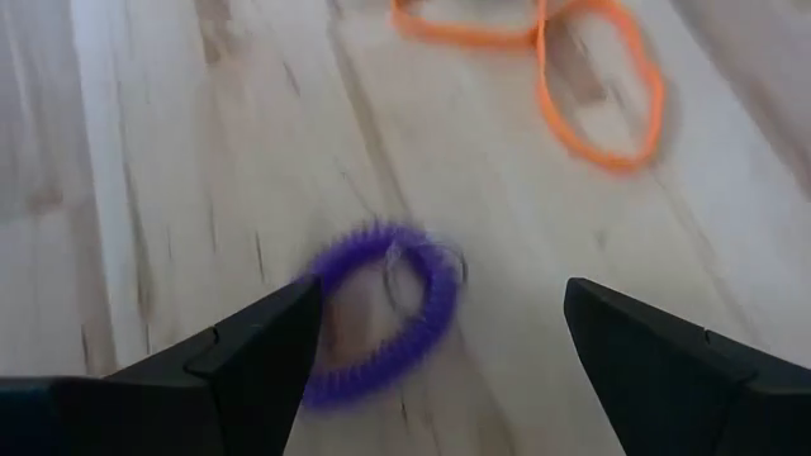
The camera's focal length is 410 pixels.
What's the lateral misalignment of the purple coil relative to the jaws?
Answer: 1.1 inches left.
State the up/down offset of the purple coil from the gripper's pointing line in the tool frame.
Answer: 0.8 inches down.
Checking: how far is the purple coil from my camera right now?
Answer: 4.3 inches.
